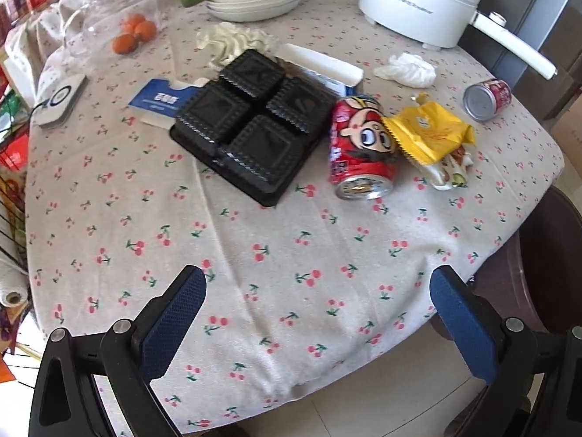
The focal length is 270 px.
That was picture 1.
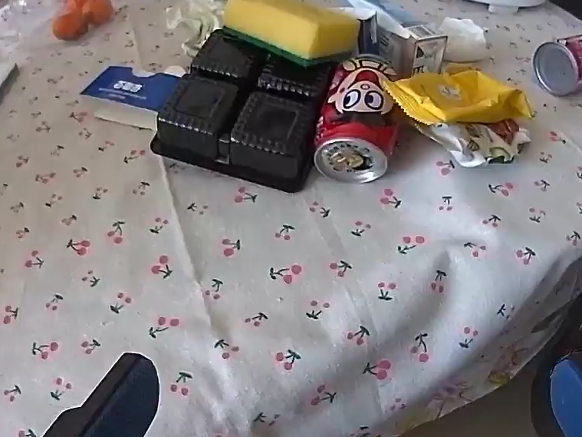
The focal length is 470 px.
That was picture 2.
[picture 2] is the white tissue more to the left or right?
left
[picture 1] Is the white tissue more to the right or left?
right
